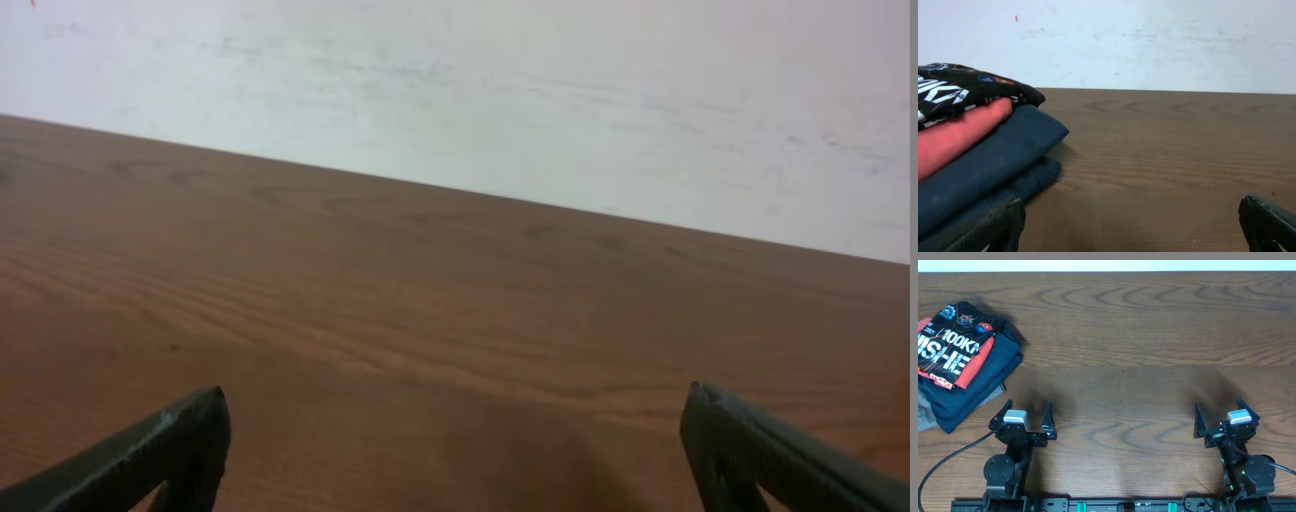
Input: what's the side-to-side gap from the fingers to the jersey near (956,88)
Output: About 18.0cm left, I think.
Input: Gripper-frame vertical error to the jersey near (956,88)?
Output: It's 0.6cm up.
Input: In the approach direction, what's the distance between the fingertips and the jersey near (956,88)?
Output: Looks like 15.2cm.
